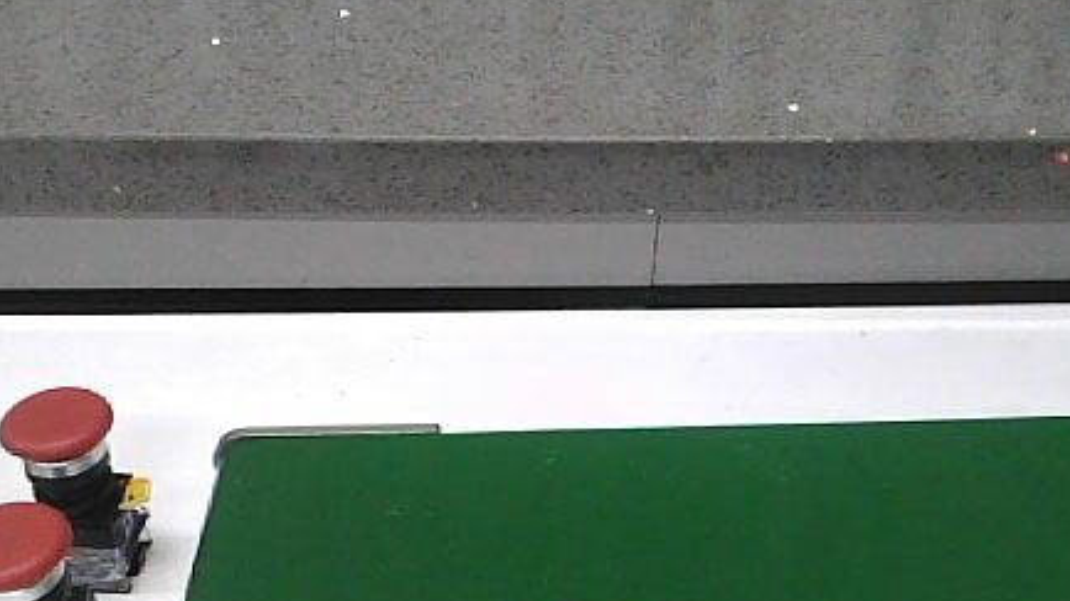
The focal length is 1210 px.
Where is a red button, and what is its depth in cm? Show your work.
Position in the image: (57, 424)
Endpoints: (1, 424), (109, 424)
Apparent span = 109 − 1 = 108 px
Physical span ≈ 3.6 cm
Depth = focal length × physical span / apparent span = 1210 × 3.6 / 108 = 40.3 cm
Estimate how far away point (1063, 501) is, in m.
0.410
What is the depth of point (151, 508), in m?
0.506
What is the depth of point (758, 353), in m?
0.590
